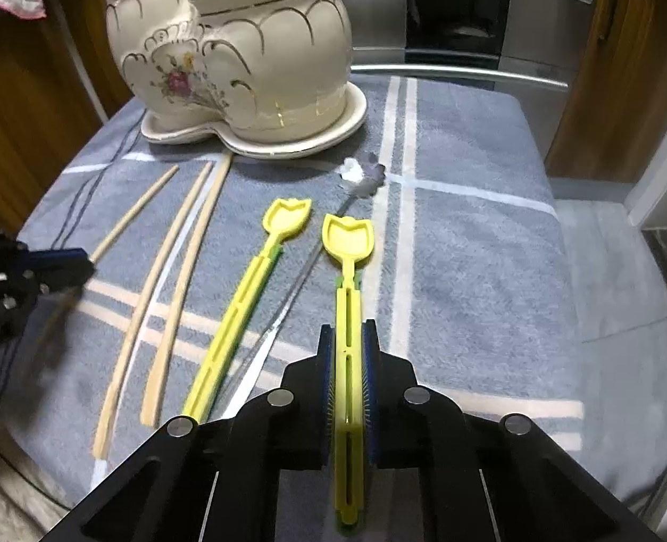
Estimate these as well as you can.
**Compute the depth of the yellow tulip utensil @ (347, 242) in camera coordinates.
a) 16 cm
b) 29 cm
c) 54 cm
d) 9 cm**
a)

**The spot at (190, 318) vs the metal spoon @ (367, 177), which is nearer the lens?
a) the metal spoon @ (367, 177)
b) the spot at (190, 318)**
b)

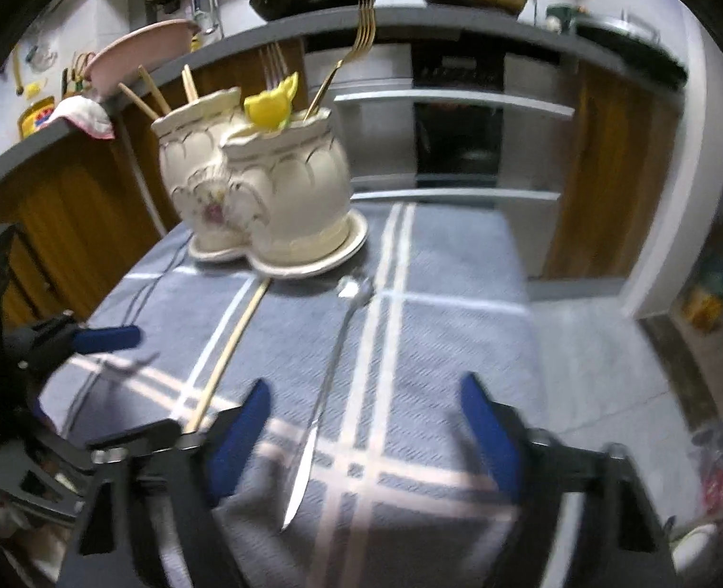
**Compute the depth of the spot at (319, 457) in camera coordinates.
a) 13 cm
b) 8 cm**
a)

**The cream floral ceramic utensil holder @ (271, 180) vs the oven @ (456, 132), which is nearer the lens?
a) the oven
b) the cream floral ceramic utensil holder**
b)

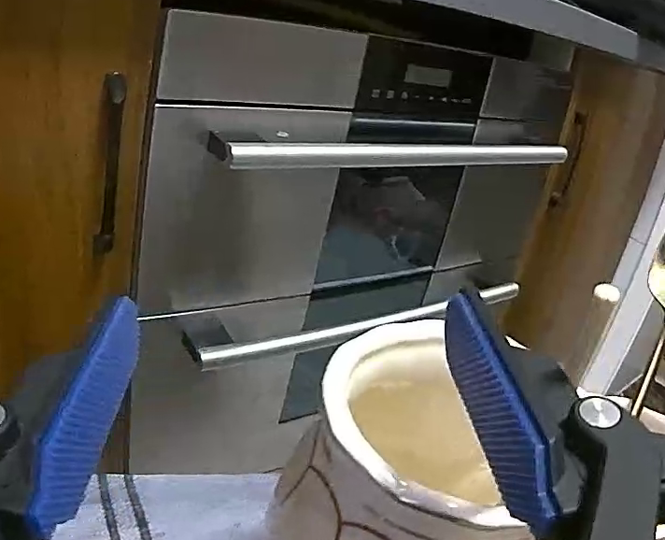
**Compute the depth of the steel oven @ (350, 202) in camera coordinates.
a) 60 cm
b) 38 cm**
a)

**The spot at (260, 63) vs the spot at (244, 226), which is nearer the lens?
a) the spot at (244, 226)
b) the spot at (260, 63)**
b)

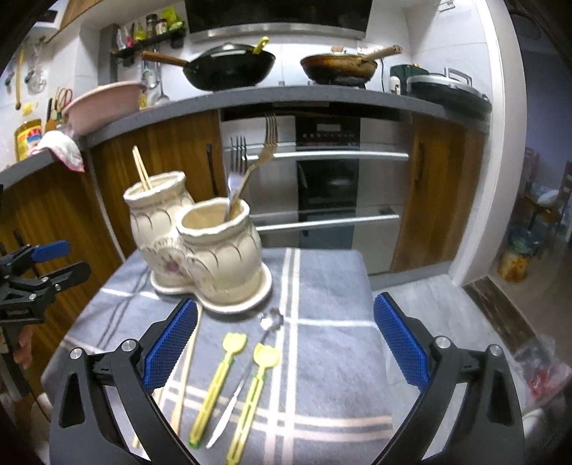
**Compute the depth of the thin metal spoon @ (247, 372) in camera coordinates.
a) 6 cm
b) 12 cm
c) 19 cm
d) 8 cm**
c)

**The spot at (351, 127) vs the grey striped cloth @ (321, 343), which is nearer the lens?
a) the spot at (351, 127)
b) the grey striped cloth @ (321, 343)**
b)

